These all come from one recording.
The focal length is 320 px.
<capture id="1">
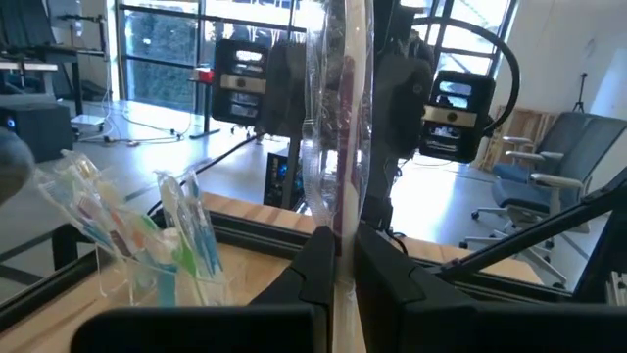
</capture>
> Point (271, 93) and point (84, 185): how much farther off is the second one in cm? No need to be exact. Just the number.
12
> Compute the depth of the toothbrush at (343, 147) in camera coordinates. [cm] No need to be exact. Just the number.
11
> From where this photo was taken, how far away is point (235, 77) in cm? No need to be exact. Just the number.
22
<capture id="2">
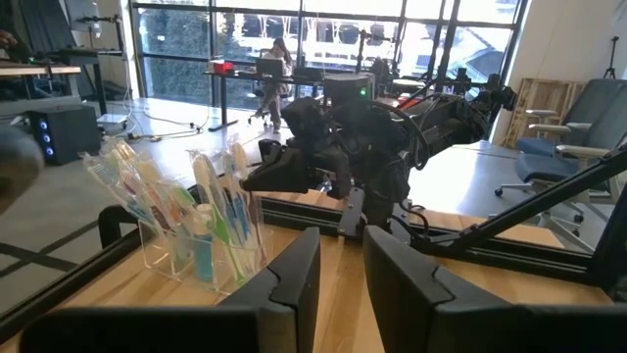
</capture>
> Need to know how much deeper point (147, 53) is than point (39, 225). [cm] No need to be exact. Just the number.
275
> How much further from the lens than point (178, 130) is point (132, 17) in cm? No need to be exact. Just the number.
62
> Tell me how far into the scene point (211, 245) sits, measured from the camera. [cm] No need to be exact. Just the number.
41
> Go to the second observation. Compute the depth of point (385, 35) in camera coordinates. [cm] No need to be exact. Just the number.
381
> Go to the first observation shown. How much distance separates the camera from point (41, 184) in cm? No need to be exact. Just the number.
33
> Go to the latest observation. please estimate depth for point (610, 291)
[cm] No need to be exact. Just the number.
48
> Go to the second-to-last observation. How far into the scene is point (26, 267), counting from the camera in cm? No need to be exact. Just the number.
160
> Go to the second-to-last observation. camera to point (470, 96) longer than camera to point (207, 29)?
No
